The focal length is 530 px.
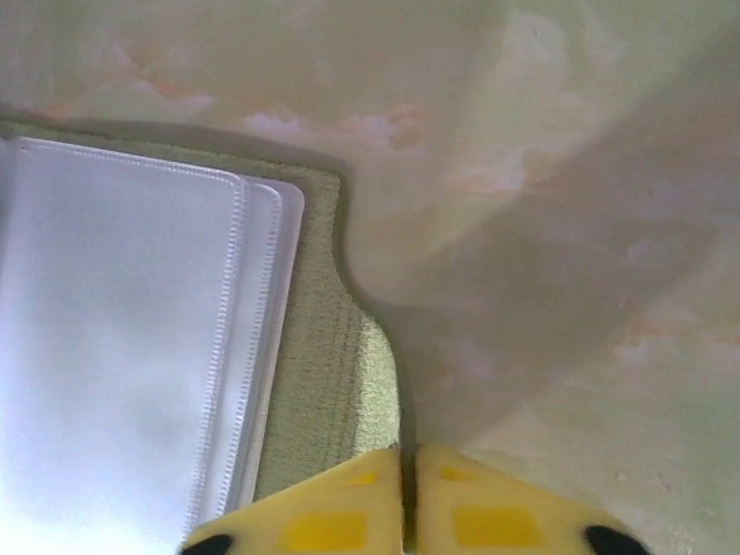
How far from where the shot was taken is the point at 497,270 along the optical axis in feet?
0.36

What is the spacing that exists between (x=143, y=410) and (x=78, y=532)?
3.5 centimetres

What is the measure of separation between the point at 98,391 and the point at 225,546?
7.6 cm

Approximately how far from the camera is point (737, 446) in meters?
0.10

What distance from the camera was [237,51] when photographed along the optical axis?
12.3 cm

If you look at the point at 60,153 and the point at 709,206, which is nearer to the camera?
the point at 709,206

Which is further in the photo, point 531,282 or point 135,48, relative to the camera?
point 135,48

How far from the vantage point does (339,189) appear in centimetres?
11.8

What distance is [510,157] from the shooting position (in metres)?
0.11

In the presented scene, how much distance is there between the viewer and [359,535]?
0.07 meters

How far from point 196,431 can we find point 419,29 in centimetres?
10.2

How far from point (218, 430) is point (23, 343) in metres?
0.05

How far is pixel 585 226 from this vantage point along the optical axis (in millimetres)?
106

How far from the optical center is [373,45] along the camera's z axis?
115 millimetres

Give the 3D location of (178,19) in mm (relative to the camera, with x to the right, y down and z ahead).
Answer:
(-45, -61, 126)

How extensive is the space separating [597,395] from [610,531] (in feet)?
0.16

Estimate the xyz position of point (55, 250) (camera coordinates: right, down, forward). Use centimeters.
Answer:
(-7.3, -0.6, 12.6)

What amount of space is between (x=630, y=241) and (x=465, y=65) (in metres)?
0.05

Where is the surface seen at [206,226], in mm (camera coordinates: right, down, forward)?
(-36, -11, 119)

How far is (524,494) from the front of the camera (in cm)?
7.2

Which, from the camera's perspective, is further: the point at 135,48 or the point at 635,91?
the point at 135,48
